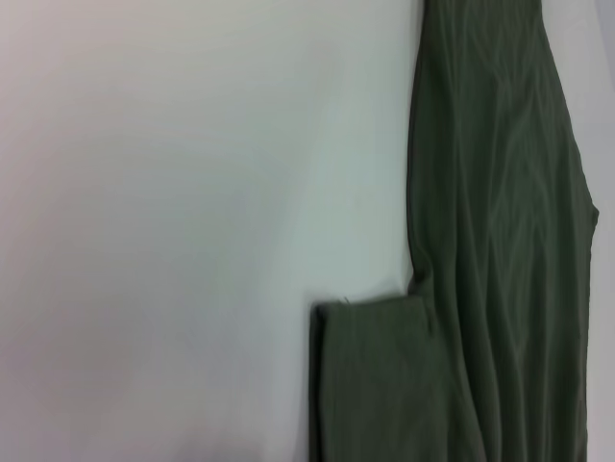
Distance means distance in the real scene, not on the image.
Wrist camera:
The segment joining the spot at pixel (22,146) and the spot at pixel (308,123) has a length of 11.6 centimeters.
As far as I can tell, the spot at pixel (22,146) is 12.7 centimeters from the camera.
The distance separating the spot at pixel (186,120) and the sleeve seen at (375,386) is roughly 13.9 centimeters.
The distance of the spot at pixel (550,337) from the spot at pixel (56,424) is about 46.0 centimeters.
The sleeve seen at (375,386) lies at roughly 24.6 centimeters from the camera.
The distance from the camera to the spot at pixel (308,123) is 22.2 centimeters.
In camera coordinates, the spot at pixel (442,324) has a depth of 27.8 centimeters.
